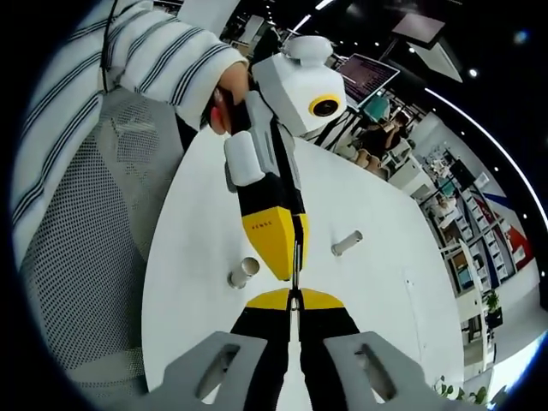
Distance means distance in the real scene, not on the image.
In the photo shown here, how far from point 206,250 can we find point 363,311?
292mm

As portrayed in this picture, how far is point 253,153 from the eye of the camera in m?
0.105

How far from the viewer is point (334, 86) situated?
0.374 ft

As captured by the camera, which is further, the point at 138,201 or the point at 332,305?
the point at 138,201

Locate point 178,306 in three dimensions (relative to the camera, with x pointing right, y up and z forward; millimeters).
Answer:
(-125, -113, 162)

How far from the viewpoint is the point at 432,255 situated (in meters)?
0.627

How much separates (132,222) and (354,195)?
528 mm

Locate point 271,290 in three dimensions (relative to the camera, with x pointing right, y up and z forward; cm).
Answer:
(-2.0, -11.3, 23.4)

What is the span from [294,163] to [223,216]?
15.4cm

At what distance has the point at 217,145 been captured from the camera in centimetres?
35.9

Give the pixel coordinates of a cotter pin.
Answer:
(295, 282)

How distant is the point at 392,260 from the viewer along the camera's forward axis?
42.3cm

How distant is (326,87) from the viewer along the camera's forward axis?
0.113 meters

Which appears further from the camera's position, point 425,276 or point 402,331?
point 425,276

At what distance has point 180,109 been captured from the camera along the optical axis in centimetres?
12.0

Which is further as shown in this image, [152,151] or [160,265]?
[152,151]

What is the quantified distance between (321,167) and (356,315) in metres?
0.398

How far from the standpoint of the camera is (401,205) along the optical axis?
713mm
